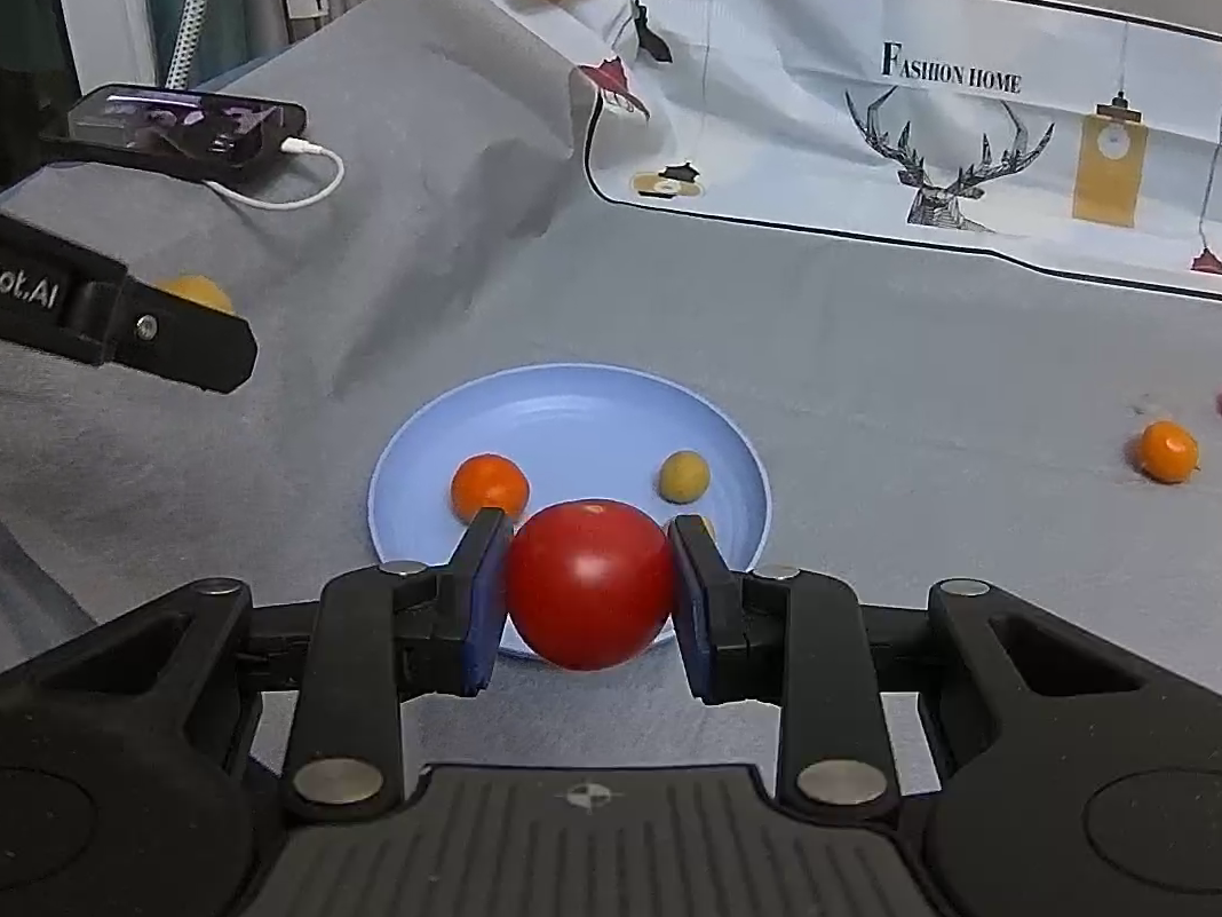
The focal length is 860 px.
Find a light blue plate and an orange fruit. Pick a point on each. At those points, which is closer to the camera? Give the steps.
Light blue plate: at (584, 429), depth ≈ 47.7 cm
Orange fruit: at (487, 481), depth ≈ 41.2 cm
Depths: 41.2 < 47.7
Closer: orange fruit
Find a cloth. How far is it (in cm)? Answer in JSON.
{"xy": [939, 413], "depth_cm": 49.5}
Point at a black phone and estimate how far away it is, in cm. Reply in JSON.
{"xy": [189, 134], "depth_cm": 43.0}
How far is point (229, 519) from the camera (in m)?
0.369
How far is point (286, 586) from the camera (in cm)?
37.7
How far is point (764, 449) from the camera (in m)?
0.478
